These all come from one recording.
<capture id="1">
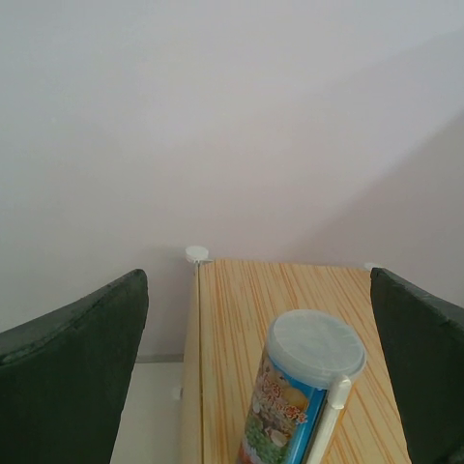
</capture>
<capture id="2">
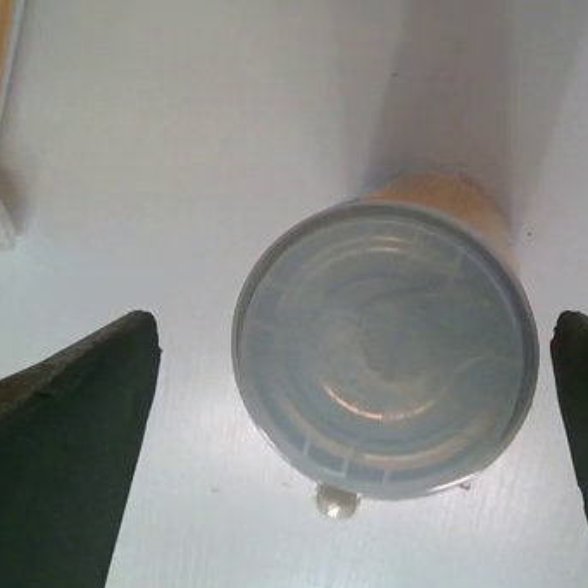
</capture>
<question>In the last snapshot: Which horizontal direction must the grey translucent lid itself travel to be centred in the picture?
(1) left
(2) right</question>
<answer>(1)</answer>
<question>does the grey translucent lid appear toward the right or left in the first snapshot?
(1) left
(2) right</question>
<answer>(2)</answer>
